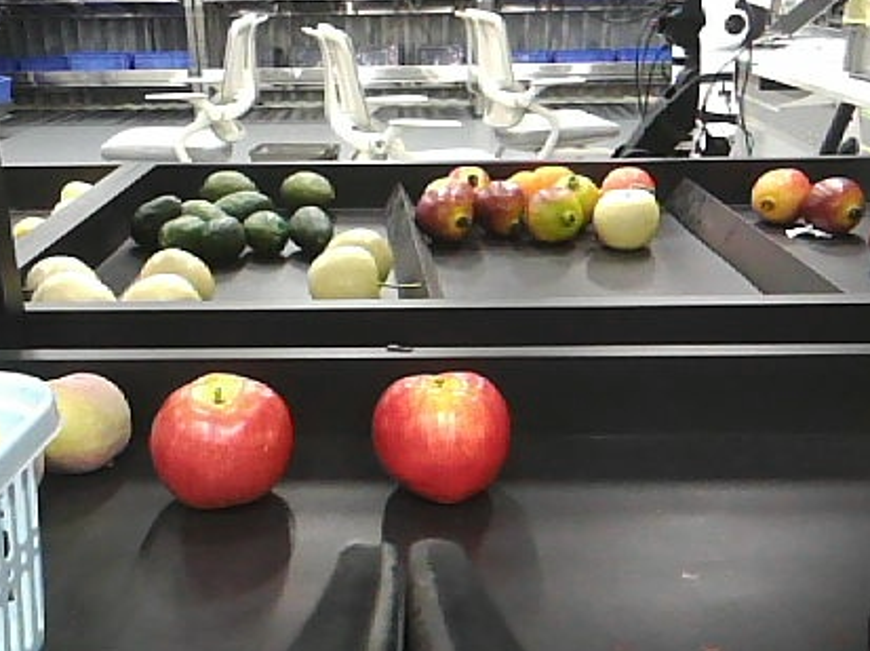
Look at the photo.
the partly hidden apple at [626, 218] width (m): 0.08
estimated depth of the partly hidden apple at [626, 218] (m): 1.32
